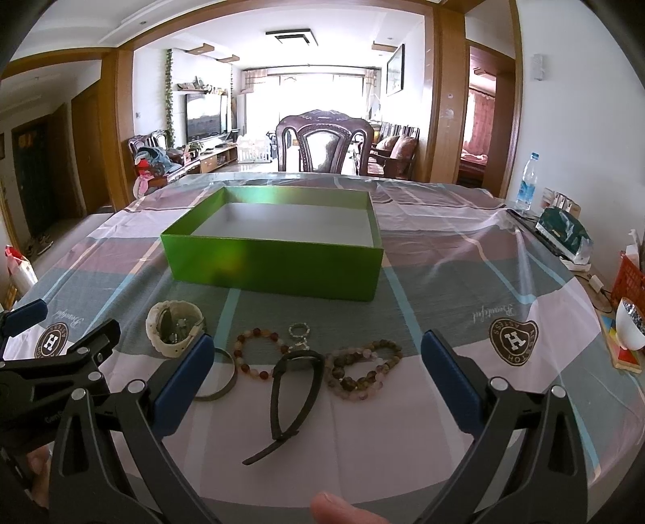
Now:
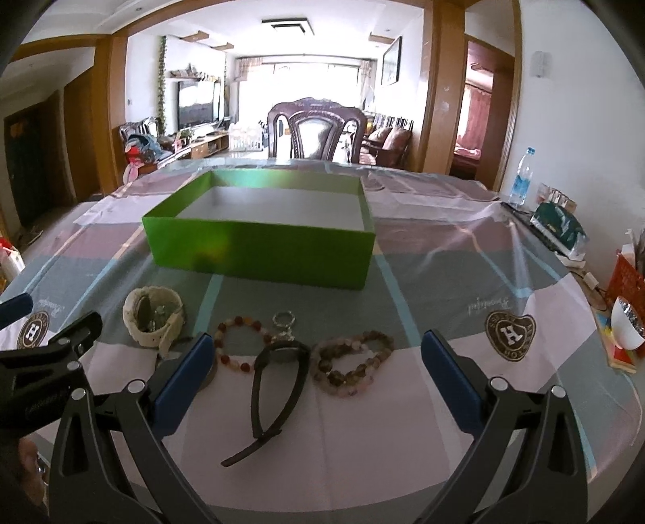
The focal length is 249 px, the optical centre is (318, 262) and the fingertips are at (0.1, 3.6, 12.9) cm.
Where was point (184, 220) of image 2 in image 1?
[201, 237]
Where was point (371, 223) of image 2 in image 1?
[379, 238]
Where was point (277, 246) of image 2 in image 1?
[291, 261]
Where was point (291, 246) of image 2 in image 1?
[304, 262]
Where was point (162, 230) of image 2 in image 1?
[179, 247]
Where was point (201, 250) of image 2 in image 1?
[218, 266]
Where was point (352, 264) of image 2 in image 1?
[361, 277]
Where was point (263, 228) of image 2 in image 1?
[276, 245]
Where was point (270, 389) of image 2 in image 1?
[288, 395]
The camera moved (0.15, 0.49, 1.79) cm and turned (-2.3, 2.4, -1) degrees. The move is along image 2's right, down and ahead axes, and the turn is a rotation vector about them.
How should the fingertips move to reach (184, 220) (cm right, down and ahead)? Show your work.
In image 1: (201, 237)
Lens distortion: too large to triangulate
Depth by eye ≈ 24.1 cm
Right of the camera ≈ -14.6 cm
Down from the camera ≈ -4.6 cm
Offset = (right, down, depth) − fingertips = (-14.6, -4.6, 24.1) − (0.1, 3.6, 12.9) = (-14.7, -8.2, 11.2) cm
Is that point where the fingertips would close? no
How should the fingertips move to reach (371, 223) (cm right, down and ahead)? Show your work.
In image 1: (379, 238)
Lens distortion: small
Corrected for the turn = (379, 238) rotated by (2.3, -2.4, 1) degrees = (369, 229)
Disparity in y = 229 − 223 = 6 px, too small to triangulate
Depth by eye ≈ 25.2 cm
Right of the camera = (x − centre x) × depth ÷ focal length = (371 − 318) × 25.2 ÷ 249 = 5.4 cm
Down from the camera = (y − centre y) × depth ÷ focal length = (223 − 262) × 25.2 ÷ 249 = -3.9 cm
Offset = (right, down, depth) − fingertips = (5.4, -3.9, 25.2) − (0.1, 3.6, 12.9) = (5.3, -7.5, 12.3) cm
Is that point where the fingertips would close? no
